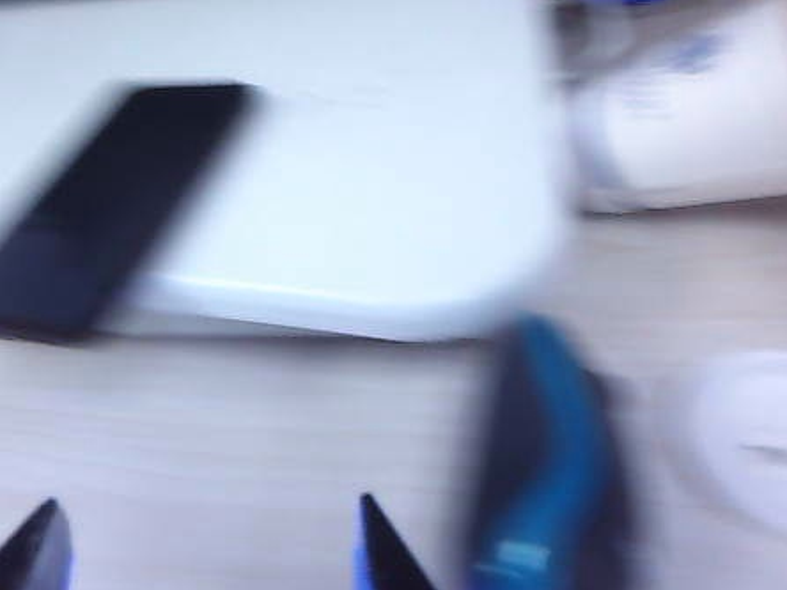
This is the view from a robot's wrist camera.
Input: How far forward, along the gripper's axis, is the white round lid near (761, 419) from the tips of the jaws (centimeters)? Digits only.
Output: 12.2
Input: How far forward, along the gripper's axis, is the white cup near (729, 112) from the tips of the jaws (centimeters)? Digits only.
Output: 19.7
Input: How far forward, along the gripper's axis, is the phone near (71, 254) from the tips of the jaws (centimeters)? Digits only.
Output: 17.7
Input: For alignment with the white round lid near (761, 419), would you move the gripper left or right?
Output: right
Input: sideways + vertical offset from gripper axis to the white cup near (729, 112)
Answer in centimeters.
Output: 15.7 right / 4.2 down
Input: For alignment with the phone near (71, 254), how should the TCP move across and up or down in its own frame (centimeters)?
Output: 7.5 left / 9.1 down
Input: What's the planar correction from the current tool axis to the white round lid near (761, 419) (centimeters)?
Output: 15.5 right / 11.3 down
